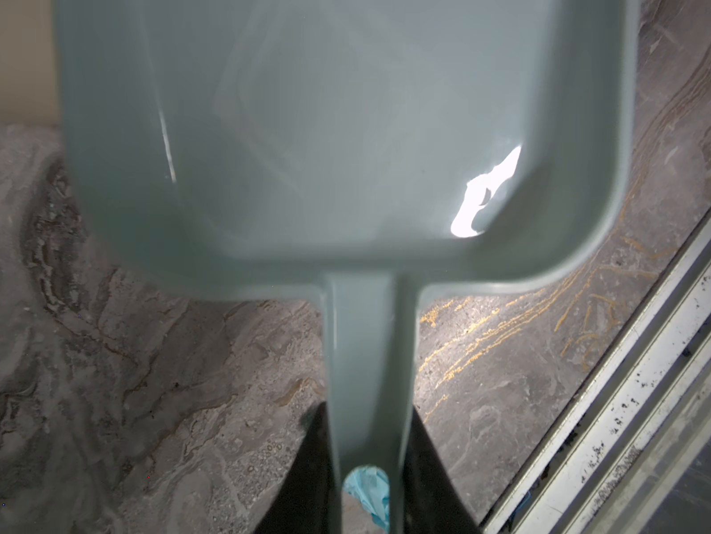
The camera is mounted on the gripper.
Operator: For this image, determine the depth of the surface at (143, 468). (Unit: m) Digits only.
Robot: 0.241
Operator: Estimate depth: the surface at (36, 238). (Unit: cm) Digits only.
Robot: 23.1
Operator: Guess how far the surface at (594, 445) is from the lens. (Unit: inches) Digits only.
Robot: 8.5
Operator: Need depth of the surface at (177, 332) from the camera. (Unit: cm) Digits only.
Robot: 23.0
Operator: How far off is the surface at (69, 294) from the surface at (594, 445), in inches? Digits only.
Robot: 15.7
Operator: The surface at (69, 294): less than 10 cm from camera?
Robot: no
